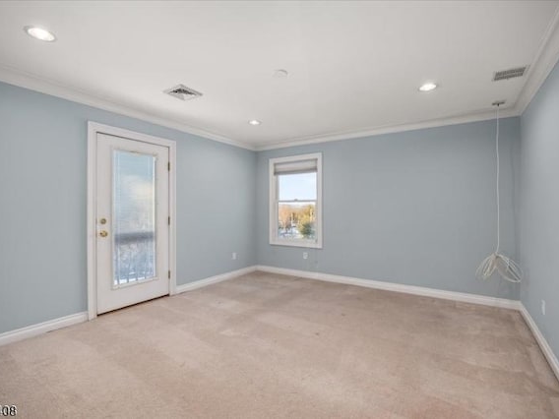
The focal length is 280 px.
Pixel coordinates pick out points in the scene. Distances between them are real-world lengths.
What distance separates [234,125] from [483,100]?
327cm

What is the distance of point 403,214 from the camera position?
4300mm

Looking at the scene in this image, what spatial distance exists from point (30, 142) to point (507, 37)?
4.25 meters

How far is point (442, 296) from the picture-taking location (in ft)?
13.1

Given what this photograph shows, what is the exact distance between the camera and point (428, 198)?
413 centimetres

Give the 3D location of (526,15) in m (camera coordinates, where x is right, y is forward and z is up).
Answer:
(1.62, 1.86, 1.28)

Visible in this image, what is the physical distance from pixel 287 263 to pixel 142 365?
3368 millimetres

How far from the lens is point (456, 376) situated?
2.14 m

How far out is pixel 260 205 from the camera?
5733 millimetres

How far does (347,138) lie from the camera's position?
15.7ft

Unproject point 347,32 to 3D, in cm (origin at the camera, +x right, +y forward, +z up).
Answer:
(49, 203, 127)

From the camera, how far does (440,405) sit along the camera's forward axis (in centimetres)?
182

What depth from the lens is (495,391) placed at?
1.95m

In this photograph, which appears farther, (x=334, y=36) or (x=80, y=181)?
(x=80, y=181)

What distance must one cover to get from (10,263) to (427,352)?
12.8ft

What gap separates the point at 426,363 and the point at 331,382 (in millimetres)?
865

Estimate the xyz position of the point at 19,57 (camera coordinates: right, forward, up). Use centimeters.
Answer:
(-221, 238, 129)

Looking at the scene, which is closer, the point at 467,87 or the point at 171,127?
the point at 467,87

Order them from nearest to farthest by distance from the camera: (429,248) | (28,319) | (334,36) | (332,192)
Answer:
1. (334,36)
2. (28,319)
3. (429,248)
4. (332,192)

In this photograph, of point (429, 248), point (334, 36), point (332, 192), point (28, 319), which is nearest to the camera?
point (334, 36)

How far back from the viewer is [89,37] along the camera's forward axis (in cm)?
210

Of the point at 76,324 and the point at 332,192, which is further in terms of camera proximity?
the point at 332,192

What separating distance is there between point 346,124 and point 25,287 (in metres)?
4.38
